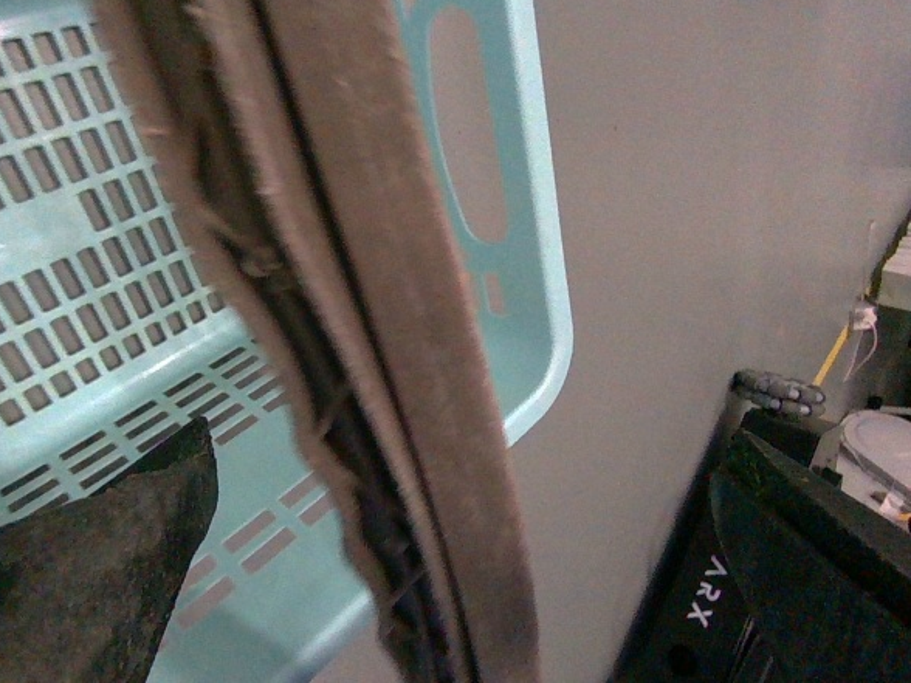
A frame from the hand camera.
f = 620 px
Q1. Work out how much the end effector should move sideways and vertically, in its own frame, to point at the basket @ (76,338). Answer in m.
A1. Left: 0.18 m, then down: 0.09 m

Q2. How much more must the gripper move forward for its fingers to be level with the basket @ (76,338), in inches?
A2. Roughly 7 in

